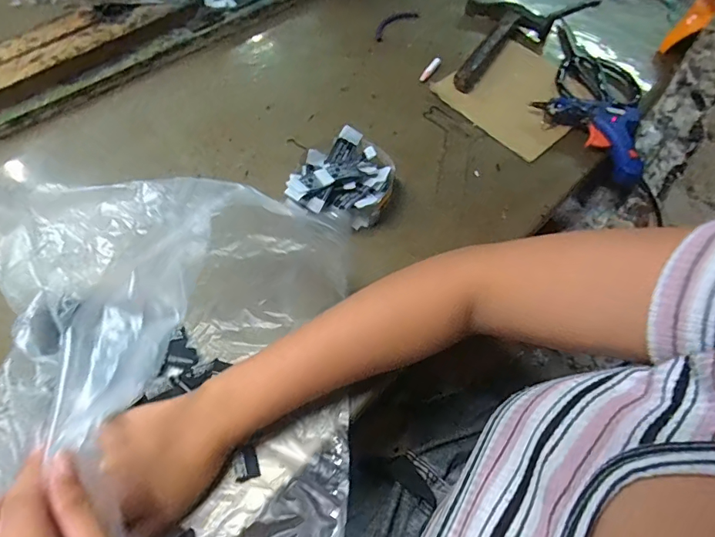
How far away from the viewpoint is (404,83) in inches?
22.74

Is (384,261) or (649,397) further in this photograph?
(384,261)

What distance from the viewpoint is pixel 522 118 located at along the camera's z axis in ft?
1.769

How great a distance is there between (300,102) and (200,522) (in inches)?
17.77

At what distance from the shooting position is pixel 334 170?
434 millimetres

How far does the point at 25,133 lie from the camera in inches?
19.75

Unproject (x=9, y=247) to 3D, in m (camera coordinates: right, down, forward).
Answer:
(-0.258, -0.016, 0.332)

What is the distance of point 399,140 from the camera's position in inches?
20.42

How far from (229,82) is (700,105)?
20.24 inches

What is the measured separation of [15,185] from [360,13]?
1.731ft

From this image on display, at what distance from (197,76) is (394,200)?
32.3cm

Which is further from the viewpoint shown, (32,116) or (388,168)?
(32,116)

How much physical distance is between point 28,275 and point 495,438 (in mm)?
336

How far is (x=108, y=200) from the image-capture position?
12.72 inches

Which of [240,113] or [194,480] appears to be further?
[240,113]

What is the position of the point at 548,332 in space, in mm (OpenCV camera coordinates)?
(117, 39, 273)

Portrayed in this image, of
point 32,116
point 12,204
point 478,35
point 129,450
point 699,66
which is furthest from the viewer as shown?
point 478,35

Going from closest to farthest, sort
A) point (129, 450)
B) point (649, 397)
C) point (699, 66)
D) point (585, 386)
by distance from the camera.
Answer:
point (649, 397)
point (585, 386)
point (129, 450)
point (699, 66)

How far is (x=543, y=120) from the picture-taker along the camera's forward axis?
0.529 m

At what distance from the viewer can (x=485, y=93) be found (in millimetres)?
565

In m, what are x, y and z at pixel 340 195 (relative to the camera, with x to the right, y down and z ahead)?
(-0.017, -0.072, 0.441)

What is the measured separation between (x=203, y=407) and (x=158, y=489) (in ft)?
0.187

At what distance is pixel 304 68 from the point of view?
22.92 inches
